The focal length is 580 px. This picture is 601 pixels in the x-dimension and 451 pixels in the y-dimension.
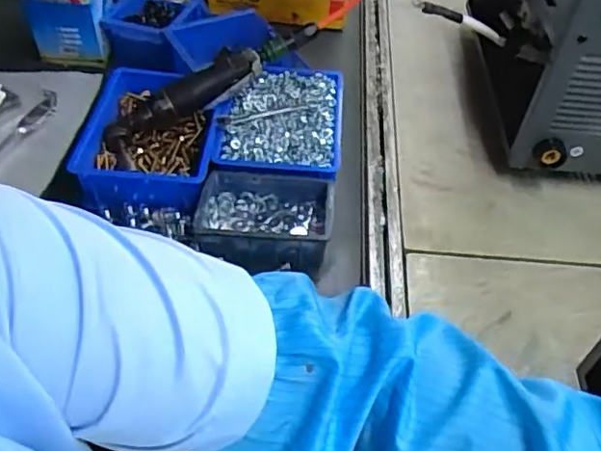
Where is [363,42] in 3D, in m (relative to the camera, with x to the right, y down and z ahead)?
(0.101, -0.291, 0.907)

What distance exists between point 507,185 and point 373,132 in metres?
0.202

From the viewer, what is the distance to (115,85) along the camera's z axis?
755 mm

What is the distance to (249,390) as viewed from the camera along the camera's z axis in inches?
10.26

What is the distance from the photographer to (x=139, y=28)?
824 mm

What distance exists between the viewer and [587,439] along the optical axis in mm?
268

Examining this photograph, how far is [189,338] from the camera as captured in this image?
0.248 meters

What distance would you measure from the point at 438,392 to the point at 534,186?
22.10 inches

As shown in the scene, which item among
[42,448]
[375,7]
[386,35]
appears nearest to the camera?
[42,448]

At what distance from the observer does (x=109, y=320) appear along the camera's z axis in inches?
9.33

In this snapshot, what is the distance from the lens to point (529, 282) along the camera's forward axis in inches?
25.69

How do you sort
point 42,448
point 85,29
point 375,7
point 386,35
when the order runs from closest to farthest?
point 42,448
point 85,29
point 386,35
point 375,7

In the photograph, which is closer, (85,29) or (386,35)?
(85,29)

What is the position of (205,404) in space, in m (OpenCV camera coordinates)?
(-0.040, 0.077, 0.252)

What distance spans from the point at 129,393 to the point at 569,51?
0.576m

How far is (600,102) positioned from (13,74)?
761 mm

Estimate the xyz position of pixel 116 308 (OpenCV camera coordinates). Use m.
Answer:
(-0.074, 0.034, 0.238)

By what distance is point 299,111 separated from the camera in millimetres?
727

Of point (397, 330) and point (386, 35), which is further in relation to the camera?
point (386, 35)

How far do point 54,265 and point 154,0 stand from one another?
82.7 centimetres

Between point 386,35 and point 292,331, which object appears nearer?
point 292,331

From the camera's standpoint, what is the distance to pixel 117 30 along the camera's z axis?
841mm

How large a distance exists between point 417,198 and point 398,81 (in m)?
0.252
